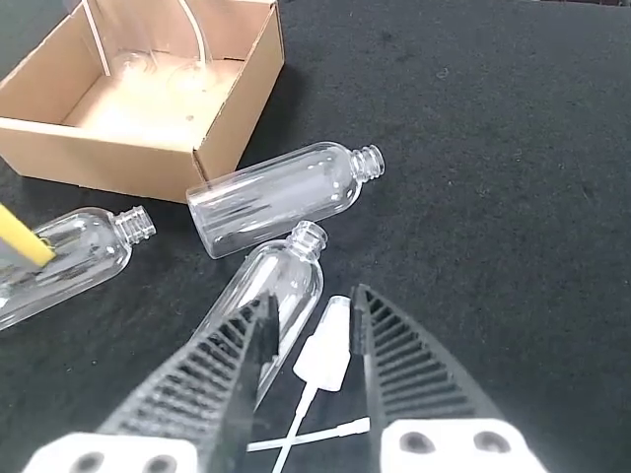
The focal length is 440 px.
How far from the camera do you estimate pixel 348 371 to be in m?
0.21

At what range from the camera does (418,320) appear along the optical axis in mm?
225

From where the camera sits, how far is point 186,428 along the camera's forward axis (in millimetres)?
82

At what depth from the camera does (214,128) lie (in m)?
0.24

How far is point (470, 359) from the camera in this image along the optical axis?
0.699 ft

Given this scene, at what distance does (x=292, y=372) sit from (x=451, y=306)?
0.284 ft

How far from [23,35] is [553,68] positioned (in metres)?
0.44

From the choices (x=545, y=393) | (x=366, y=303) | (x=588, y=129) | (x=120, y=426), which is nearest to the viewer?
(x=120, y=426)

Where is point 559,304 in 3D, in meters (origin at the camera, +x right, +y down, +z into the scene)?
(0.119, 0.034, 0.224)

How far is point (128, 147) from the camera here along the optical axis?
0.771ft

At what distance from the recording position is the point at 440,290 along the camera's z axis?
232mm

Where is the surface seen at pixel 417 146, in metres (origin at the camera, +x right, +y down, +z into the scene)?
(0.060, -0.058, 0.285)

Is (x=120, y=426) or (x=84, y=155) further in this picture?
(x=84, y=155)

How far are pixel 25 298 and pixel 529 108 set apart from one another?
31.8 centimetres

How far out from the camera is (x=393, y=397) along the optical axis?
9.2 centimetres

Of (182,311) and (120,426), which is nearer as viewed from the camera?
(120,426)

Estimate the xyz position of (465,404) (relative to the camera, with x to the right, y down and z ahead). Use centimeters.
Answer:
(2.8, 3.3, 8.8)

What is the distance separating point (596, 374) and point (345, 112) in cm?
21.1

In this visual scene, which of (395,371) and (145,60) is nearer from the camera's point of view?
(395,371)

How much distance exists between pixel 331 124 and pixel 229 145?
0.244 ft

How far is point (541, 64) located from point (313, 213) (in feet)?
0.68

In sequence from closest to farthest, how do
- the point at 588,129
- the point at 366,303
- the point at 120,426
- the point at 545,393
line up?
the point at 120,426 → the point at 366,303 → the point at 545,393 → the point at 588,129

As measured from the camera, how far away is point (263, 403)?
20.9cm
